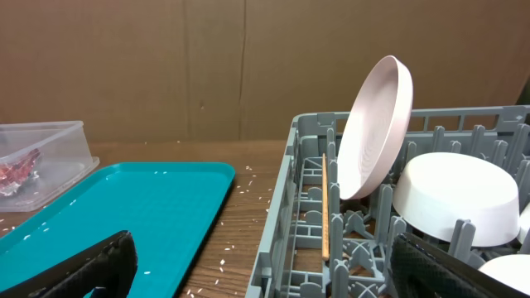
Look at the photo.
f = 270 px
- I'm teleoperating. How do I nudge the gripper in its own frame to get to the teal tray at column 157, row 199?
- left by 18.0 cm, down by 19.8 cm, forward by 30.3 cm
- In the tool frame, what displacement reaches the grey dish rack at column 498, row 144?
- right by 32.7 cm, down by 7.9 cm, forward by 27.0 cm
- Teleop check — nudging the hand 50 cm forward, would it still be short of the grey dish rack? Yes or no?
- no
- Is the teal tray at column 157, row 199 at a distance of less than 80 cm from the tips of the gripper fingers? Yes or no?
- yes
